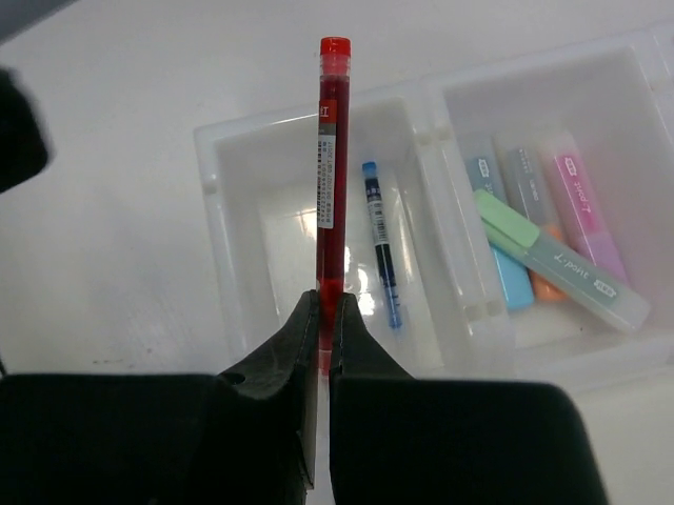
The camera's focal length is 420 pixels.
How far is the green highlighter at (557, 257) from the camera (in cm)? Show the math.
Real size ~ 2.2 cm
Edges: (544, 278), (566, 246)
Apparent size = sqrt((566 - 544)**2 + (278 - 246)**2) = 39 px
Distance from the camera = focal length * real size / apparent size = 420 * 2.2 / 39 = 23.7 cm
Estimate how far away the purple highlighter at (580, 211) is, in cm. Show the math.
Real size ~ 2.3 cm
Edges: (562, 219), (598, 205)
Apparent size = sqrt((598 - 562)**2 + (219 - 205)**2) = 39 px
Distance from the camera = focal length * real size / apparent size = 420 * 2.3 / 39 = 24.8 cm
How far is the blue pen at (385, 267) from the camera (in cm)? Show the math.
Real size ~ 11.0 cm
Edges: (368, 162), (395, 328)
Apparent size = sqrt((395 - 368)**2 + (328 - 162)**2) = 168 px
Distance from the camera = focal length * real size / apparent size = 420 * 11.0 / 168 = 27.5 cm
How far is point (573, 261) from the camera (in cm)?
23.3
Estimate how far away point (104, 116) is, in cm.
30.1
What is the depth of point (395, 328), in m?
0.263
